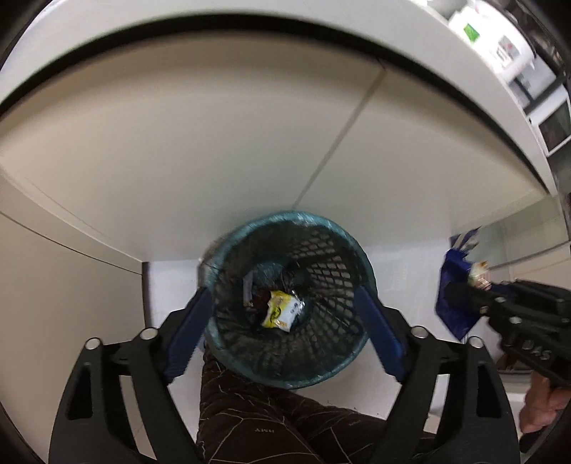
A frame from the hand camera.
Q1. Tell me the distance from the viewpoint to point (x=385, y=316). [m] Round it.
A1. 0.08

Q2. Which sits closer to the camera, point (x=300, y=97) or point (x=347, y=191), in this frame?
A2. point (x=300, y=97)

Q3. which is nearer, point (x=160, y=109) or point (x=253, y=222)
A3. point (x=160, y=109)

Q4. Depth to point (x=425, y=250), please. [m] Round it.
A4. 1.03

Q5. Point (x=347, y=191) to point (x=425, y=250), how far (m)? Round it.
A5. 1.01

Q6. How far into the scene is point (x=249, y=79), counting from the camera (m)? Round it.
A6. 0.12

